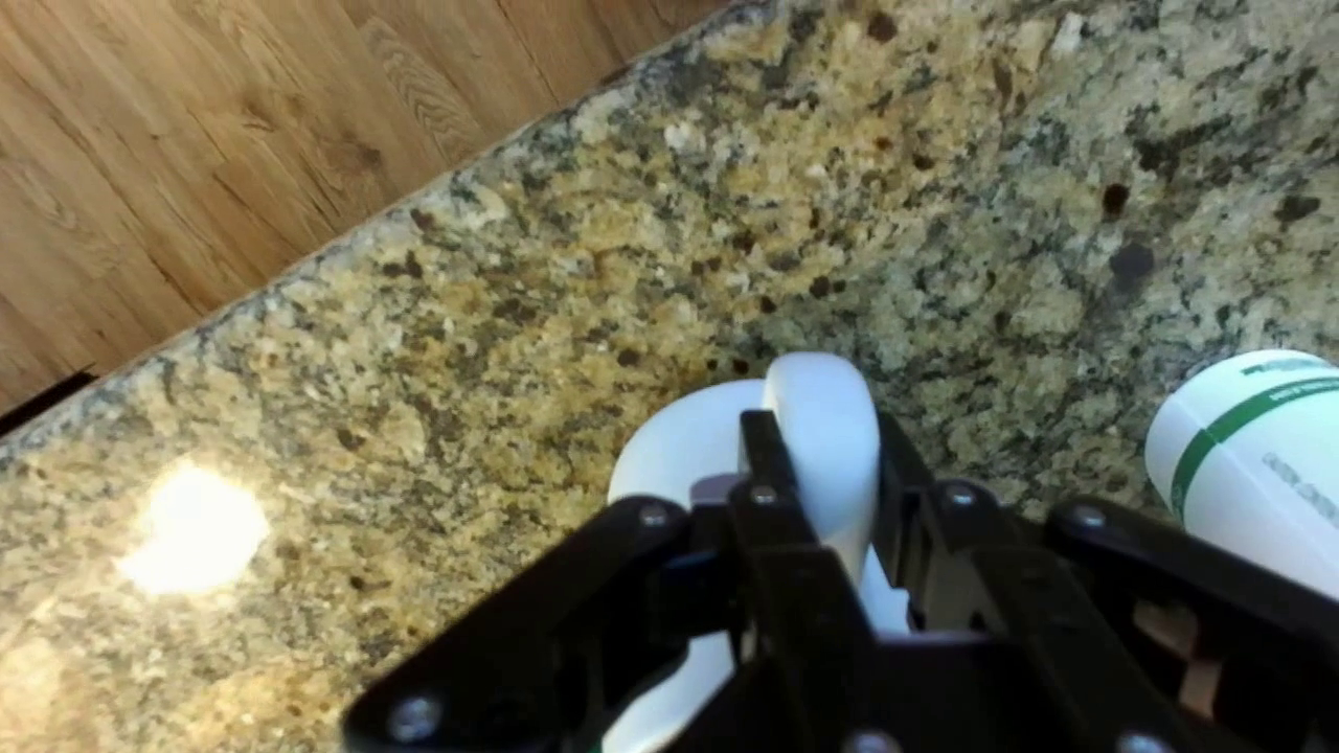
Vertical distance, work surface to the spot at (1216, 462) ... 36 millimetres
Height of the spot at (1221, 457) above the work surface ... 36 millimetres
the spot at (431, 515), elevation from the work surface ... 0 millimetres
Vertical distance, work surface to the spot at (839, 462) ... 97 millimetres
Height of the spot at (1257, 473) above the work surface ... 50 millimetres
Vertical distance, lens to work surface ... 225 millimetres
